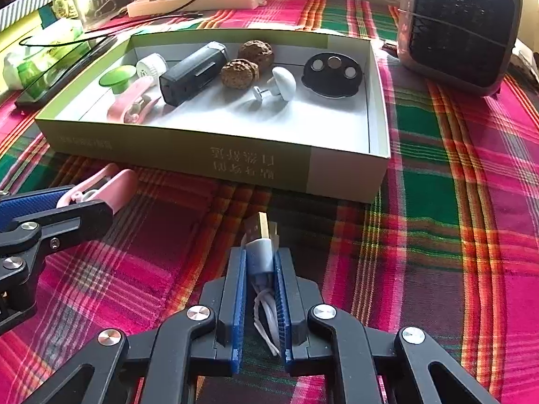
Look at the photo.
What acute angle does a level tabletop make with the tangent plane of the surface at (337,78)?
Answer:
31°
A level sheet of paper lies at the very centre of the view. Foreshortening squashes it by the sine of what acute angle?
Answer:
54°
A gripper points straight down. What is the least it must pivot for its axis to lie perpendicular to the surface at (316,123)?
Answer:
2°
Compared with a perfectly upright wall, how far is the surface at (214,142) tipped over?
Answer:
3°
